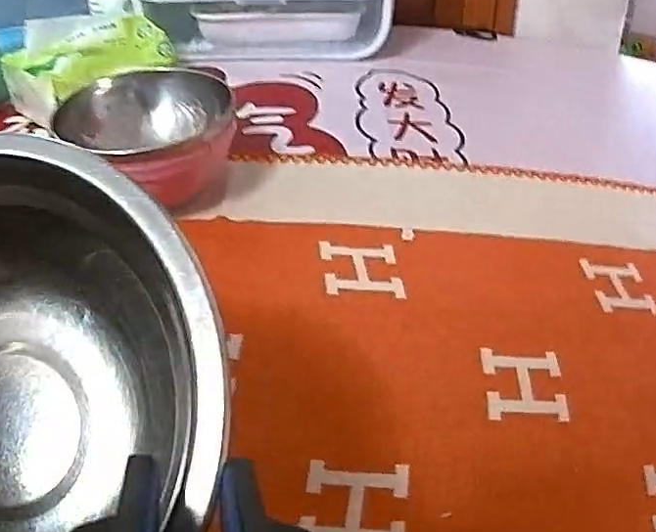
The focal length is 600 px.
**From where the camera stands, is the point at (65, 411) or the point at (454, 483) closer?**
the point at (65, 411)

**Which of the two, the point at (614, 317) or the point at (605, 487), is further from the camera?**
the point at (614, 317)

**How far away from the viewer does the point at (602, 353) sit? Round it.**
about 32 cm

